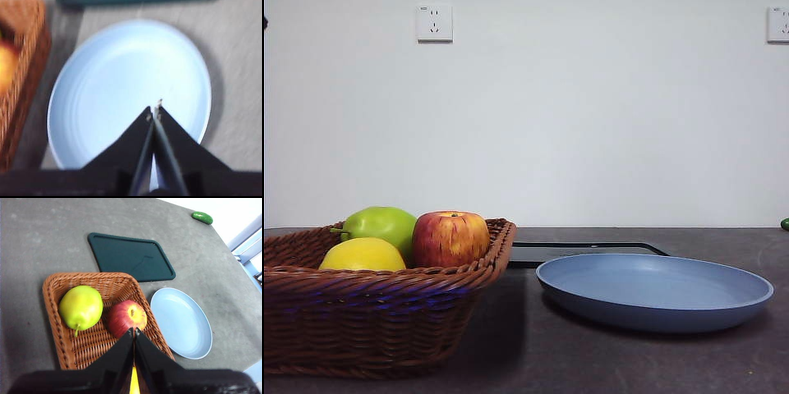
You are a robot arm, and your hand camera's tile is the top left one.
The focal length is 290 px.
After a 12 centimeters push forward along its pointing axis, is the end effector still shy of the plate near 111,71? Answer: yes
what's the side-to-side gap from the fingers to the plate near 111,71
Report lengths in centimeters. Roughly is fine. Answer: left: 6 centimeters
